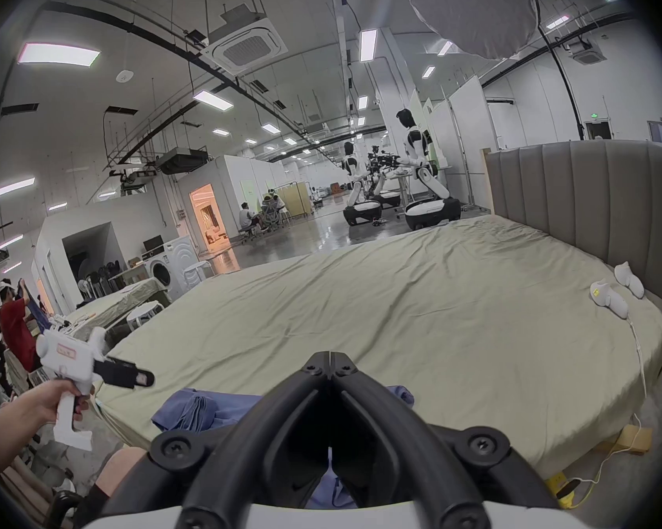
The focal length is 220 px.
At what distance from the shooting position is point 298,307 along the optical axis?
27.37 inches

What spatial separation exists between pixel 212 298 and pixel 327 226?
4.474 m

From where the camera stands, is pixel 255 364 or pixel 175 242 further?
pixel 175 242

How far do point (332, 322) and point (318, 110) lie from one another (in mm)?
9757

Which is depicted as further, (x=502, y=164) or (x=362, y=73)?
(x=362, y=73)

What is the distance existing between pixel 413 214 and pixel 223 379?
2633 mm

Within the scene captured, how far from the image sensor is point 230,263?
469.9 cm

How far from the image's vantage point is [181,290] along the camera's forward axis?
8.384 ft

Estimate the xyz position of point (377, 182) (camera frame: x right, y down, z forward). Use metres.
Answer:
(1.137, -1.985, 5.125)

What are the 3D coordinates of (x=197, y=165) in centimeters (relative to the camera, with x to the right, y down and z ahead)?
(-479.2, -355.6, 657.6)

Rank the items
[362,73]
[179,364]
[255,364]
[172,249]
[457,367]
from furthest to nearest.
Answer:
[362,73], [172,249], [179,364], [255,364], [457,367]

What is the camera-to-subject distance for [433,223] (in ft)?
8.184

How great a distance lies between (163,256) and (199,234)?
6047mm

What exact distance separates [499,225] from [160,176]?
930.2 centimetres

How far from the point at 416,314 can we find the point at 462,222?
834mm

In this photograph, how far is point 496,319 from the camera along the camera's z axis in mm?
382

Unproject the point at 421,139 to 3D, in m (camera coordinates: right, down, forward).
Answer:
(1.044, -1.432, 2.179)

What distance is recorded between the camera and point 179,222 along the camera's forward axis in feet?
22.929

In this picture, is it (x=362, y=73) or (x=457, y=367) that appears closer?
(x=457, y=367)

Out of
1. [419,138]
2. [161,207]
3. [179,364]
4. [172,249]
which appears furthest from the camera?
[161,207]

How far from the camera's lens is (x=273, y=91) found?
6.425 meters

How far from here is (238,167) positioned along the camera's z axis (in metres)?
7.354

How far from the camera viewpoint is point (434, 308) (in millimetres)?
495
